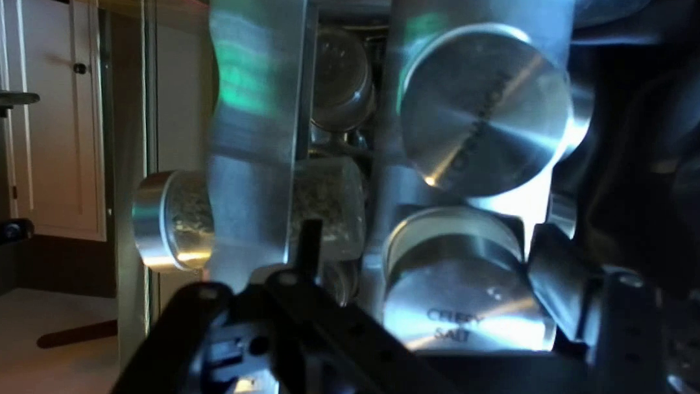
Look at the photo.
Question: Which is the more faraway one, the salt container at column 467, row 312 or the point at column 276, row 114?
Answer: point at column 276, row 114

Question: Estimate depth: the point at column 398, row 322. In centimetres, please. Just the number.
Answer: 14.1

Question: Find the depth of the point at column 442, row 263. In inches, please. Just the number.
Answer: 5.3

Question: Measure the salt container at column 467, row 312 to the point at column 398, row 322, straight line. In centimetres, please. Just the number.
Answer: 2.0

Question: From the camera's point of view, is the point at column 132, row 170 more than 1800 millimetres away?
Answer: no

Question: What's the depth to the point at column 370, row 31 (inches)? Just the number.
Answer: 9.2

